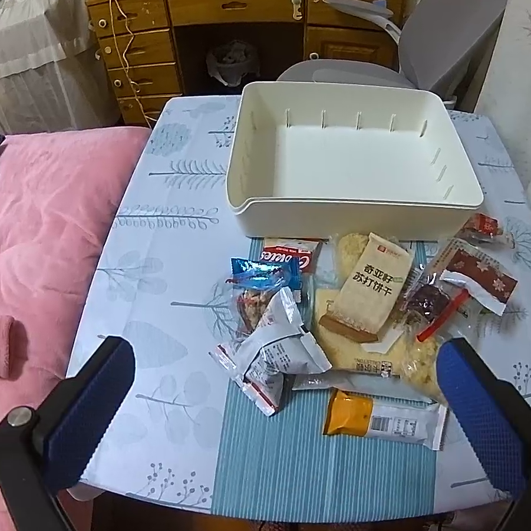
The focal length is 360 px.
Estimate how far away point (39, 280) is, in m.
0.59
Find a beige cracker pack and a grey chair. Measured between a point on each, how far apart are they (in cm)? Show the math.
Beige cracker pack: at (372, 290), depth ≈ 38.3 cm
Grey chair: at (448, 34), depth ≈ 68.7 cm
Difference in the image plane ≈ 61.2 cm
Depth difference = 68.7 − 38.3 = 30.4 cm
Distance = √(difference in the image plane² + depth difference²) = √(61.2² + 30.4²) = 68.3 cm
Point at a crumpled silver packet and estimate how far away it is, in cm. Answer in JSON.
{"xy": [277, 352], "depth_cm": 32.3}
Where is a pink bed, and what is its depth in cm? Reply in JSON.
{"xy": [6, 217], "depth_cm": 68.1}
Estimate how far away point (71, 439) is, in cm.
6.8
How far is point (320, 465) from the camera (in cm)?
31.7
